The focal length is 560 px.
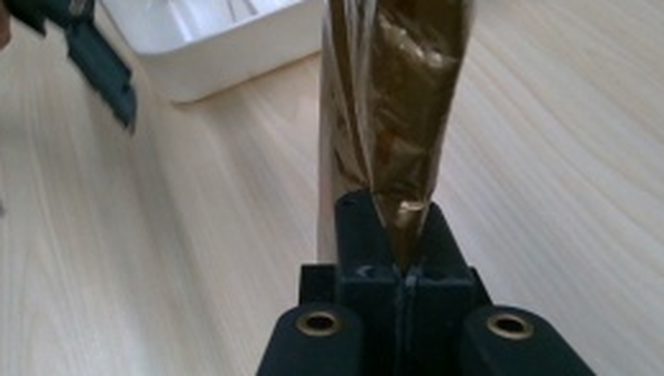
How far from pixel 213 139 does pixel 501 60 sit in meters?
0.19

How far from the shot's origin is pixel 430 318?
7.7cm

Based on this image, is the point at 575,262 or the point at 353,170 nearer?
the point at 353,170

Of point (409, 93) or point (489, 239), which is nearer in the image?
point (409, 93)

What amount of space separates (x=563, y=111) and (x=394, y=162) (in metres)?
0.27

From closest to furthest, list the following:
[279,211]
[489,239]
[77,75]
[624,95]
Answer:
[489,239], [279,211], [624,95], [77,75]

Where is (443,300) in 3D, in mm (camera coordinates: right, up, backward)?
(15, -16, -77)

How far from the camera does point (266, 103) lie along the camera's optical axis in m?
0.35

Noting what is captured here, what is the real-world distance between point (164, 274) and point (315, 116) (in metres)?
0.13

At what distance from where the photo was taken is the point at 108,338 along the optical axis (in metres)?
0.27

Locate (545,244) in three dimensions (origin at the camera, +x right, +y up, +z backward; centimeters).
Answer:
(10.3, -2.7, -27.0)

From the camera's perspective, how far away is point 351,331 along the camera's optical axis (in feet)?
0.23

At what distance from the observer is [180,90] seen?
13.34 inches

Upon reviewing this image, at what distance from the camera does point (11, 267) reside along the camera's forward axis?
0.30m

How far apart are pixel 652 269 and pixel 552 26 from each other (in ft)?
0.59

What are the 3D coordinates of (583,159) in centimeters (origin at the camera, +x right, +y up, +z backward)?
(13.5, 1.5, -29.8)

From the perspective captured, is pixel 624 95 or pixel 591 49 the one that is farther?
pixel 591 49

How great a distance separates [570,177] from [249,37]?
0.642 ft

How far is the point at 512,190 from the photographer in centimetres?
29.1

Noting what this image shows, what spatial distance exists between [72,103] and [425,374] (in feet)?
1.19

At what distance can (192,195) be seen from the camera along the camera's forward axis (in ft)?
1.03

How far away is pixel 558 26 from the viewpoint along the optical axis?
363mm

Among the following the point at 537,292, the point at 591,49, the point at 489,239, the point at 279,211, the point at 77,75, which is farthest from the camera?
the point at 77,75
